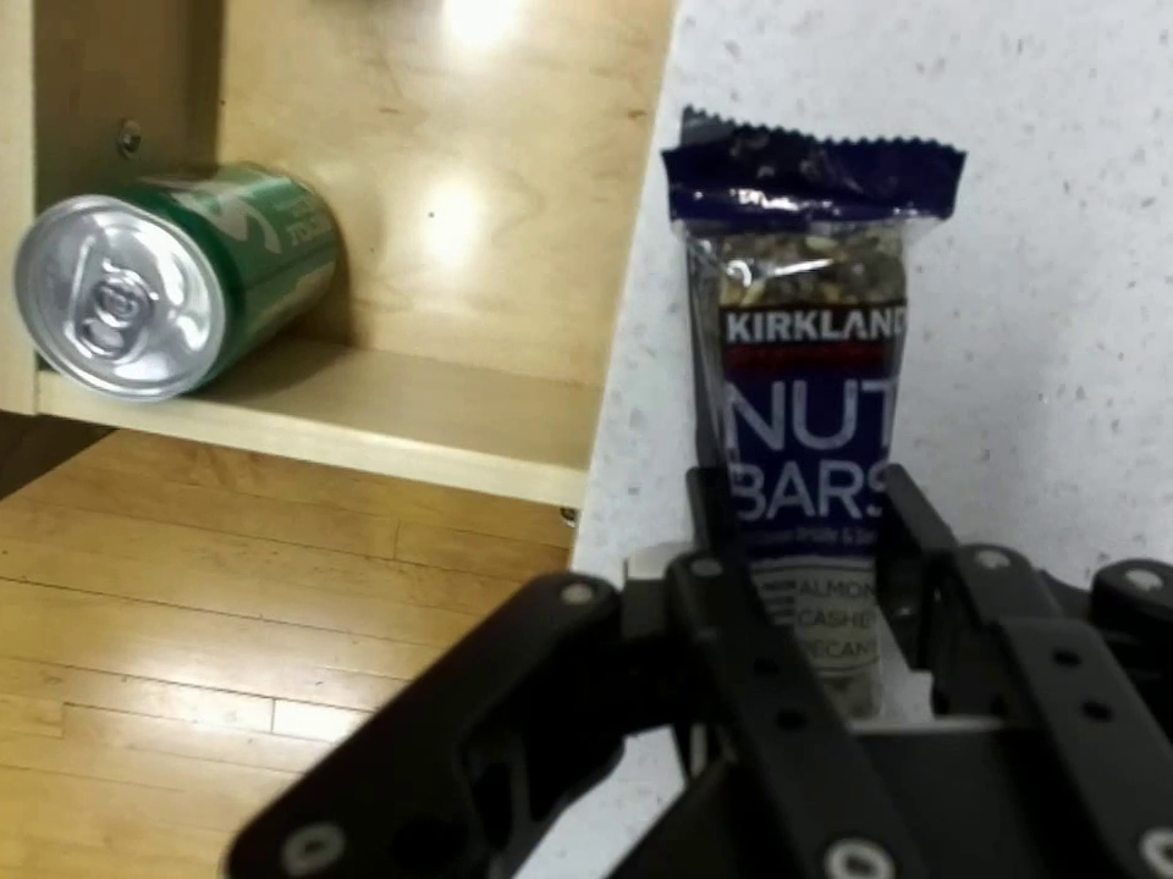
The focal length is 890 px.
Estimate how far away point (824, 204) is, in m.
0.135
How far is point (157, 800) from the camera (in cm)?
125.7
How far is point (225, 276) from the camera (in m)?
0.234
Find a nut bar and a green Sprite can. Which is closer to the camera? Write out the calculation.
Nut bar: pixel (811, 293), depth ≈ 13.4 cm
Green Sprite can: pixel (273, 245), depth ≈ 26.7 cm
Depths: 13.4 < 26.7
Closer: nut bar
